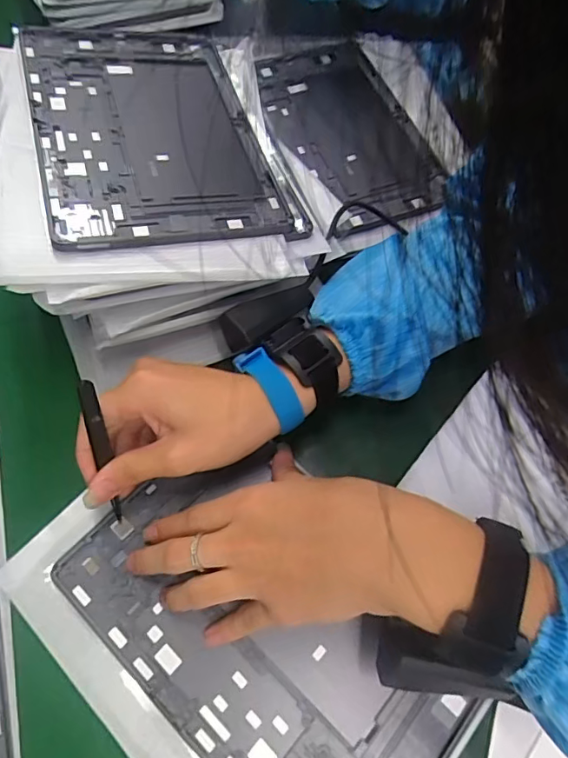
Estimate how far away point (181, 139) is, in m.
0.396
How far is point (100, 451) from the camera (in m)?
0.327
